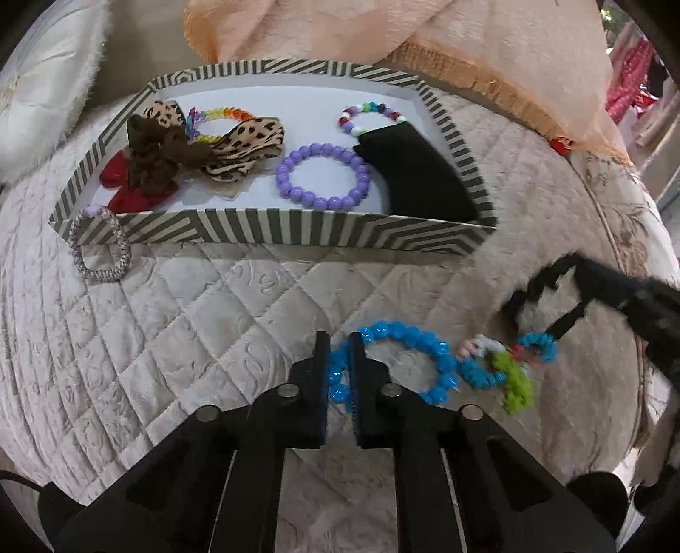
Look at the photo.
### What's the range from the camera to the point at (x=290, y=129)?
0.202 m

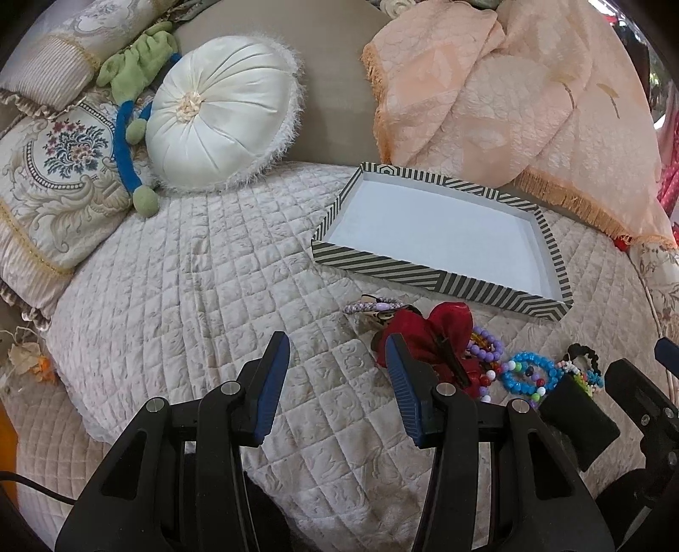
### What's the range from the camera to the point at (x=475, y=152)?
0.398 m

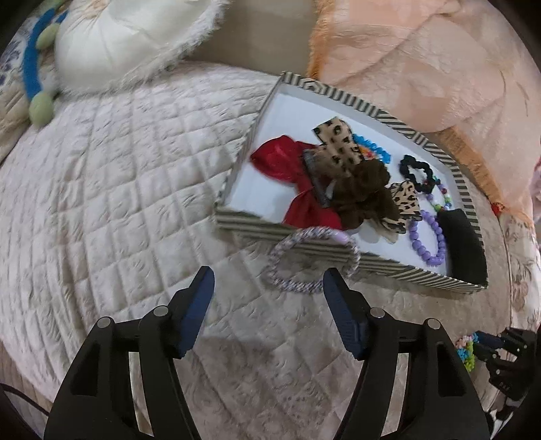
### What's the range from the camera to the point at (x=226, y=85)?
0.257 m

